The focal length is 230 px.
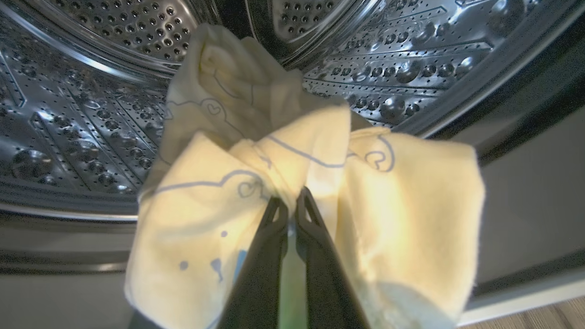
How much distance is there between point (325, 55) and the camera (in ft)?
1.037

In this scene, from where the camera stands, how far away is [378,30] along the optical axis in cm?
27.1

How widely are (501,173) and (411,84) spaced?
0.189 metres

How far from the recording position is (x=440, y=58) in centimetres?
22.2

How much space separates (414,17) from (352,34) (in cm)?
7.6

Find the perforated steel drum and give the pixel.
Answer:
(85, 113)

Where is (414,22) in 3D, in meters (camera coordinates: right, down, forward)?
(0.132, -0.154, 0.241)

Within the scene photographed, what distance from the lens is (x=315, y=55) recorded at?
0.322 m

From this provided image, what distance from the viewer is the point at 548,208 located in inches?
2.76

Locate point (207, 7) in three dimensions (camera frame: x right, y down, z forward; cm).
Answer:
(-11.2, -20.8, 29.6)

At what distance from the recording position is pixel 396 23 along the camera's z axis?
0.256 metres

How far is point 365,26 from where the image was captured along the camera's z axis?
28.3cm

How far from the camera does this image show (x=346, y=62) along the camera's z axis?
29.7 centimetres

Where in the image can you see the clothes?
[408,208]
